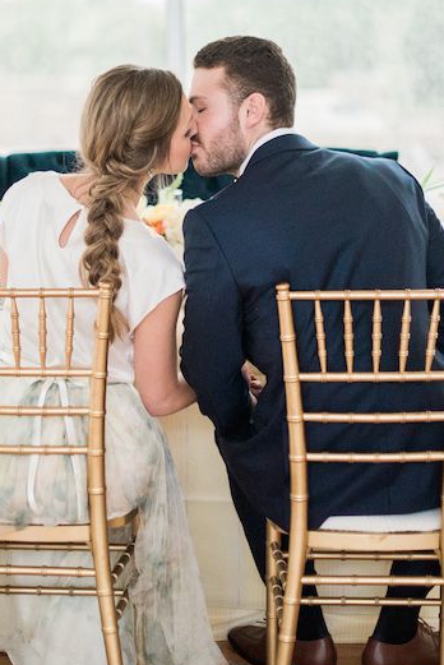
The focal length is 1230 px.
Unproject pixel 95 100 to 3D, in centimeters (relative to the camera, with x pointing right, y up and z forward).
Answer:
(-23, 42, 223)

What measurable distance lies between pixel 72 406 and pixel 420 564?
2.66ft

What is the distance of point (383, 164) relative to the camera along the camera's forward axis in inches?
91.7

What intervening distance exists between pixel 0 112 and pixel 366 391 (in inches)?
138

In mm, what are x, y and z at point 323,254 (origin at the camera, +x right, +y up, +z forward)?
(180, 138, 2174)

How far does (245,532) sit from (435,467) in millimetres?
540

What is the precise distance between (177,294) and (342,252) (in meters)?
0.31

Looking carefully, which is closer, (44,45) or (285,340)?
(285,340)

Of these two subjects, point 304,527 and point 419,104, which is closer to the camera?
point 304,527

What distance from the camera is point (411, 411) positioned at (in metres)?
2.19

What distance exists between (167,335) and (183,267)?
0.13 metres

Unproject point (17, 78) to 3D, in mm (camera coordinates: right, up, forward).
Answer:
(-886, 1098, 5266)

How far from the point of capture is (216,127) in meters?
2.39

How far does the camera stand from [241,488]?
94.7 inches

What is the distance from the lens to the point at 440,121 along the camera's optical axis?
5314mm

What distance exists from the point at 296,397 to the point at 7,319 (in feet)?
2.00

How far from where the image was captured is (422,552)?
7.74ft

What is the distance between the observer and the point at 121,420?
7.70 feet

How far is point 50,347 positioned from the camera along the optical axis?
7.46ft

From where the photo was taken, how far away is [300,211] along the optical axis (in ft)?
7.15

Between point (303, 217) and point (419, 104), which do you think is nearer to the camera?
point (303, 217)
